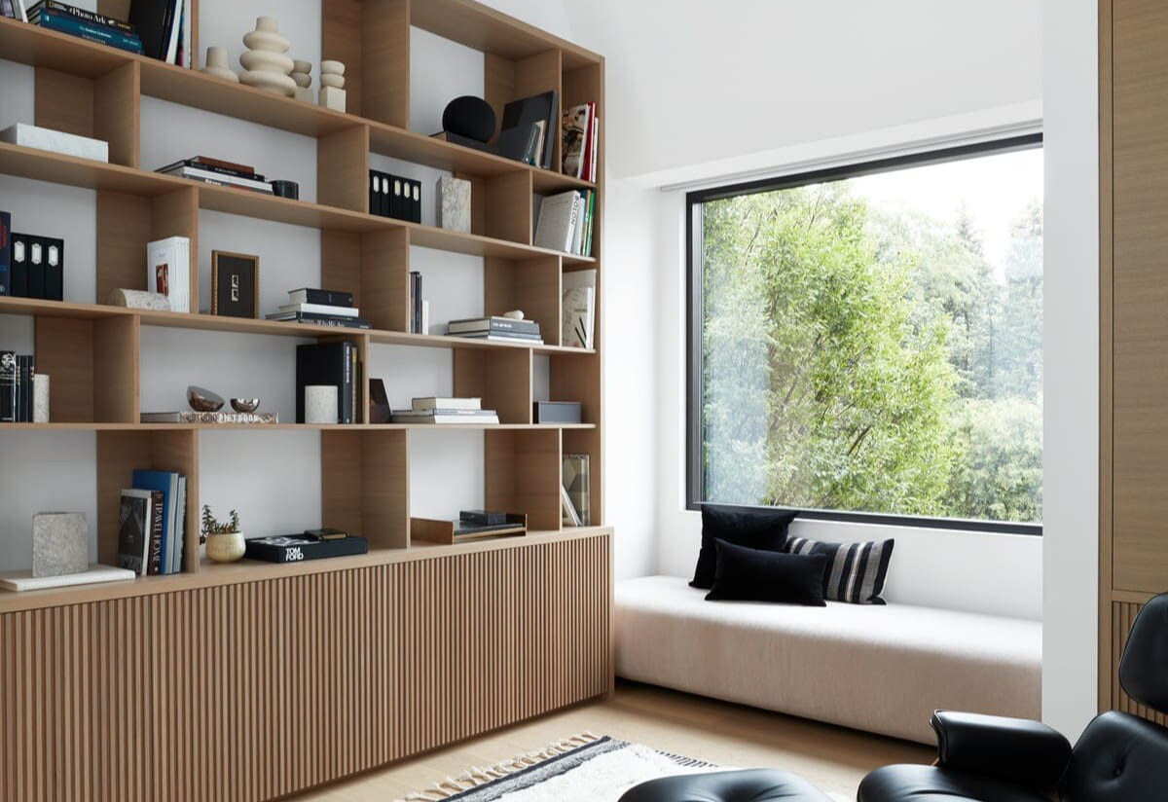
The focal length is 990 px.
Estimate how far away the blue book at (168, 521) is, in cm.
285.7
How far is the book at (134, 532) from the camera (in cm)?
285.4
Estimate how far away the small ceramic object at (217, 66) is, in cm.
300.8
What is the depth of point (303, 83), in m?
3.28
